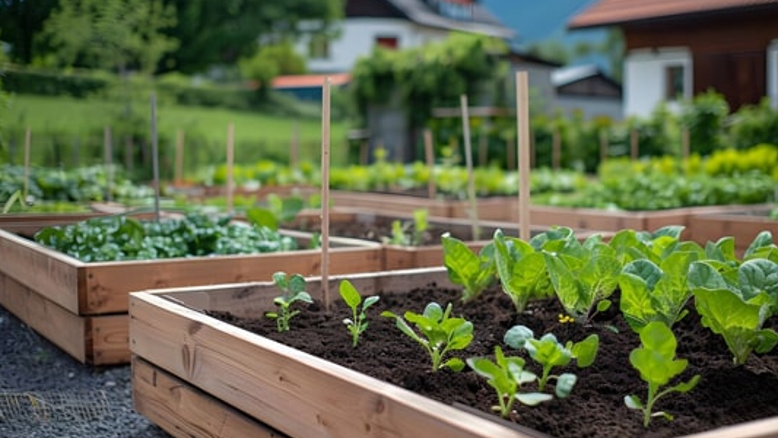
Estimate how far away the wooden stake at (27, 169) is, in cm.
492.2
